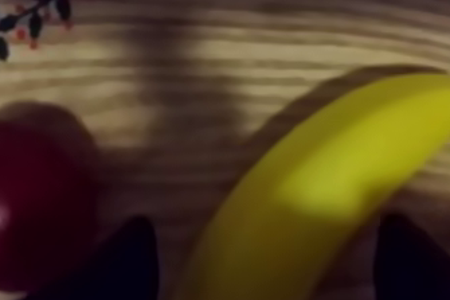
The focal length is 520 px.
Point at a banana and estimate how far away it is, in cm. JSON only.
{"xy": [319, 184], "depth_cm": 12.3}
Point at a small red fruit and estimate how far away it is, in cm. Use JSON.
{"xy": [10, 205], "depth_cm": 11.4}
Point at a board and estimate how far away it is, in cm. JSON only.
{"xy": [223, 28], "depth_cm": 14.9}
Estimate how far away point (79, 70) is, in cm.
14.7
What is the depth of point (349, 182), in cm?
12.4
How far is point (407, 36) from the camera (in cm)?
15.1
